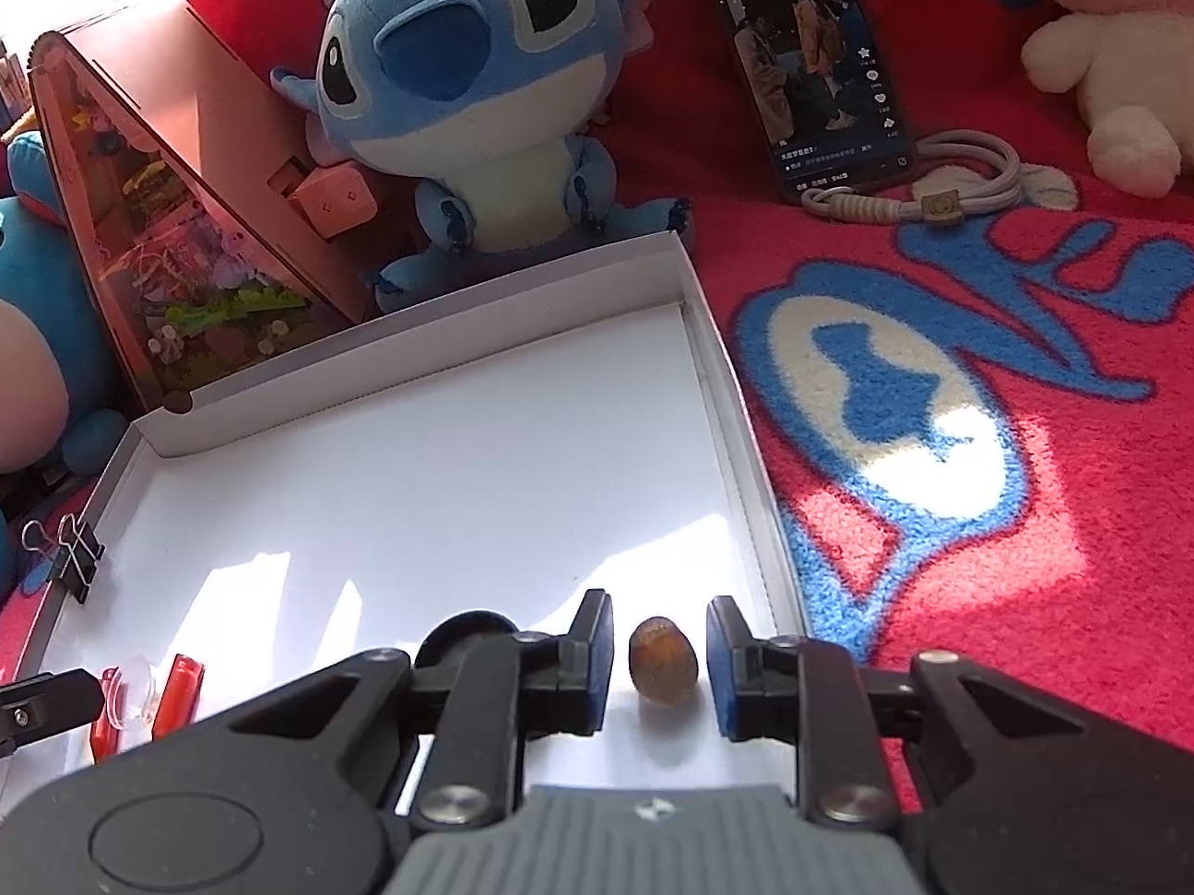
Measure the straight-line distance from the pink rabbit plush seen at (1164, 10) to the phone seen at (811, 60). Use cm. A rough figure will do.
20cm or so.
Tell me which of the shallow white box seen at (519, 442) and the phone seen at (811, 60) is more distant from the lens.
The phone, by depth.
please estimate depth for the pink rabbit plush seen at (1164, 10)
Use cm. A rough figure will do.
That's 22cm.
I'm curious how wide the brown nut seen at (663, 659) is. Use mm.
Best guess: 17mm.
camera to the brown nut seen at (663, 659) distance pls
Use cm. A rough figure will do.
Depth: 16cm.
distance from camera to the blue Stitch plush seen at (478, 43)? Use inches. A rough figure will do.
The blue Stitch plush seen at (478, 43) sits about 9in away.
